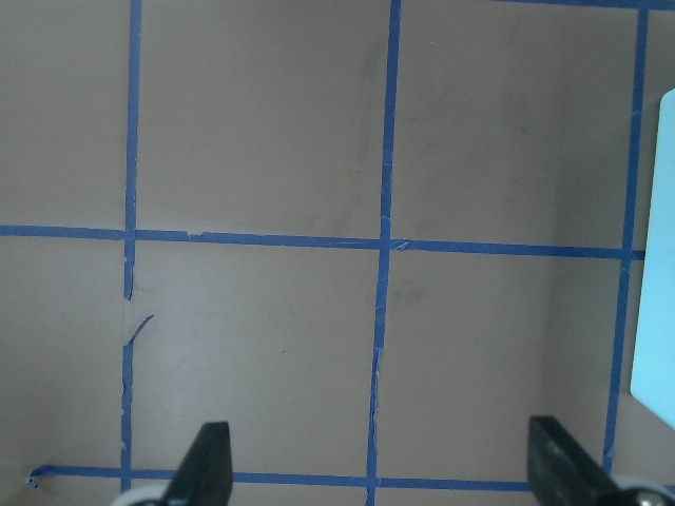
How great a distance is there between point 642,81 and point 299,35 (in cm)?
33.2

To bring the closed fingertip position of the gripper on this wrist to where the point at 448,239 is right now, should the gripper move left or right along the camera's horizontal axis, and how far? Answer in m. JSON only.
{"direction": "right", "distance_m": 0.092}

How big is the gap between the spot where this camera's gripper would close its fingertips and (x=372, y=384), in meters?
0.34

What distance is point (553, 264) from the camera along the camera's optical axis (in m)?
0.48

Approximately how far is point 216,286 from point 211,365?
0.08m

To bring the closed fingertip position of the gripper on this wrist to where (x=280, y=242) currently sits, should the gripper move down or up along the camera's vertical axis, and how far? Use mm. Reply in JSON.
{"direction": "up", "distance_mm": 67}

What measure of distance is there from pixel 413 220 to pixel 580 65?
0.22m

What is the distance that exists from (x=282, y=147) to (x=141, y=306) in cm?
20.7

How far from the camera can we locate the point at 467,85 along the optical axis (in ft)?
1.53

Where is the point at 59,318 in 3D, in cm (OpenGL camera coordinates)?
(-27.9, -6.8, -47.7)

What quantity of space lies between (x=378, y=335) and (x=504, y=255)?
147 millimetres

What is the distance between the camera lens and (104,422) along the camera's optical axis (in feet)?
1.59

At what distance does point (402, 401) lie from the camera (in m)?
0.49

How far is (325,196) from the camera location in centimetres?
47.1

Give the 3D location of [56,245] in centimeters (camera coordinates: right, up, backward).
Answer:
(-27.9, 0.5, -47.2)

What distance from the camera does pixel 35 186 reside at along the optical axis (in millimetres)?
467

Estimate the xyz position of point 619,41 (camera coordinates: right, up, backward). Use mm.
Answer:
(264, 199, -464)

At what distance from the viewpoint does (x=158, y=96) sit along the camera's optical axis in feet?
1.52

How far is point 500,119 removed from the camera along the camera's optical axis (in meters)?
0.47

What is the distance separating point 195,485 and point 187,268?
1.263 ft

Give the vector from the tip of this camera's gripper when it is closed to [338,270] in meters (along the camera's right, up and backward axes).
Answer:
(-0.017, 0.040, -0.317)

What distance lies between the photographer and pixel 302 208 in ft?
1.55
